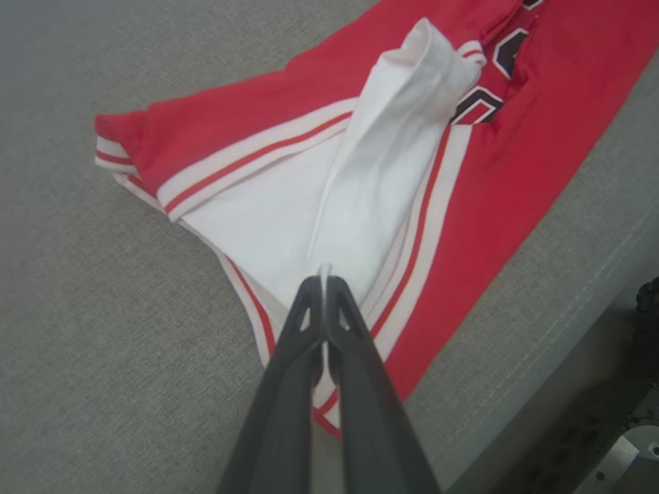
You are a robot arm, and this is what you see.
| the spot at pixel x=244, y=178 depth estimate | 6.3 in |
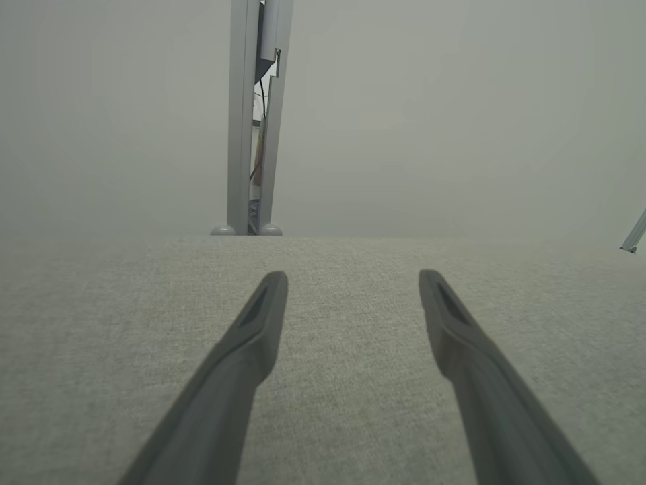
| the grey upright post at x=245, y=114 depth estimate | 19.1 in |
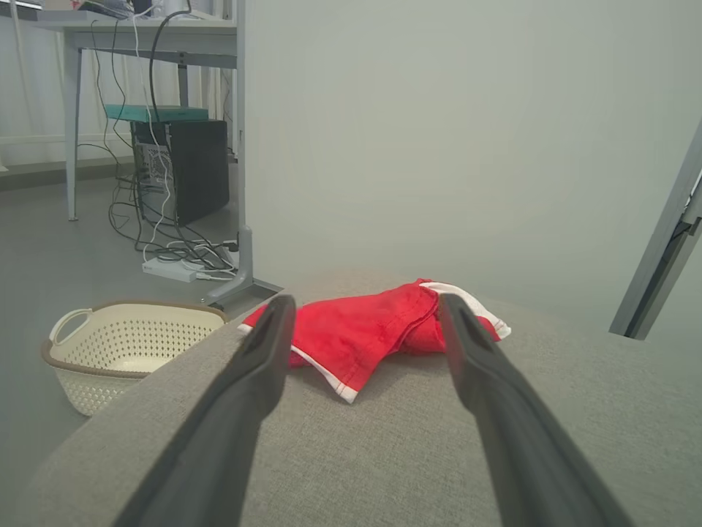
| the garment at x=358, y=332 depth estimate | 12.1 in |
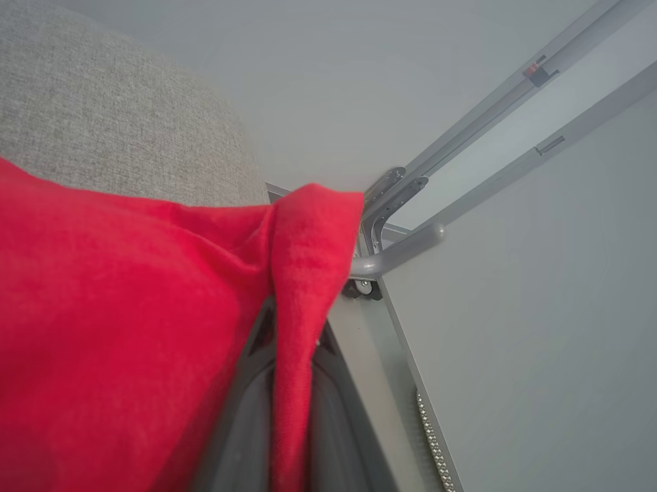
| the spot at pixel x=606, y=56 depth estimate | 21.3 in |
